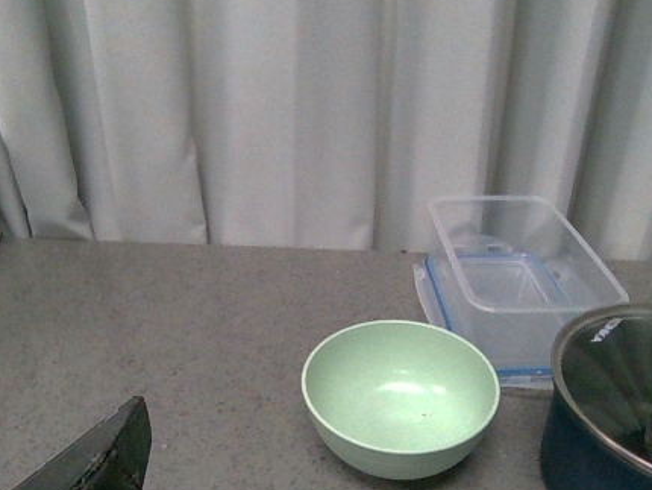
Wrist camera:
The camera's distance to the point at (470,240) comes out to 66.9 centimeters.
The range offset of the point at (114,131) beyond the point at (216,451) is 21.6 centimeters.
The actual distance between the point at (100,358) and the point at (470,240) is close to 39.9 centimeters.
